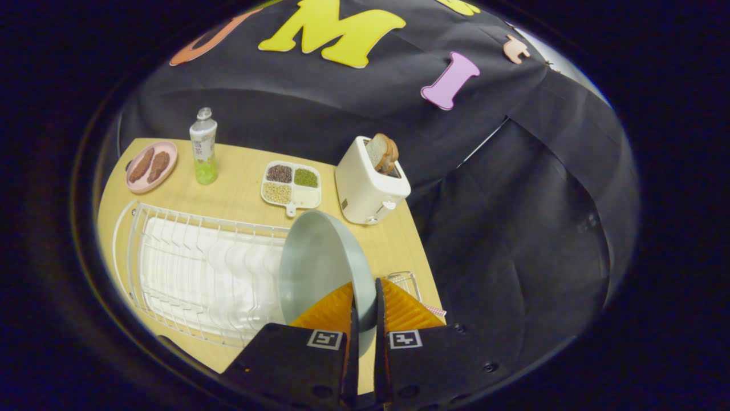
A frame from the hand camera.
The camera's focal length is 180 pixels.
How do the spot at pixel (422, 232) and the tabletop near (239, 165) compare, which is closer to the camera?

The tabletop near (239, 165)

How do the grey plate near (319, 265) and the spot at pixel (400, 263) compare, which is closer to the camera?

The grey plate near (319, 265)

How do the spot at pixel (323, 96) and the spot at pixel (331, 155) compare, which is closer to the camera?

The spot at pixel (323, 96)

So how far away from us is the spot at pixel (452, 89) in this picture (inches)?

19.2 in

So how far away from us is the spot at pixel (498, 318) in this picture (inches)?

19.4 in

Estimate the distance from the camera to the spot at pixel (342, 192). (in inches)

20.1 in

